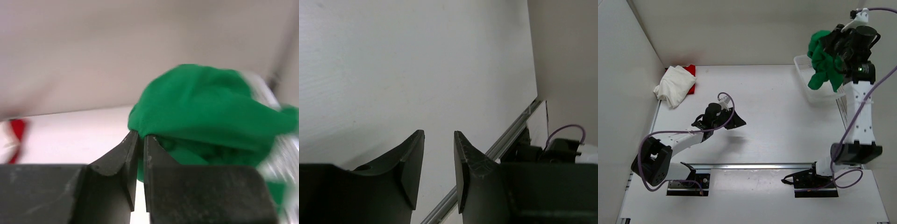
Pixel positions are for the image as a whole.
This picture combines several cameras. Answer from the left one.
the point at column 144, row 50 camera distance (centimeters): 49.6
the point at column 12, row 110 camera distance (centimeters): 81.7
the point at column 201, row 43 camera distance (centimeters): 46.3
the point at column 196, row 176 camera distance (centimeters): 3.3
the green shirt near column 205, row 112 camera distance (centimeters): 14.0
the point at column 147, row 70 camera distance (centimeters): 55.3
camera proximity the point at column 260, row 196 vs the point at column 220, row 13: point at column 260, row 196
direct distance the point at column 12, row 110–the green shirt near column 205, row 112 (centimeters): 94.8
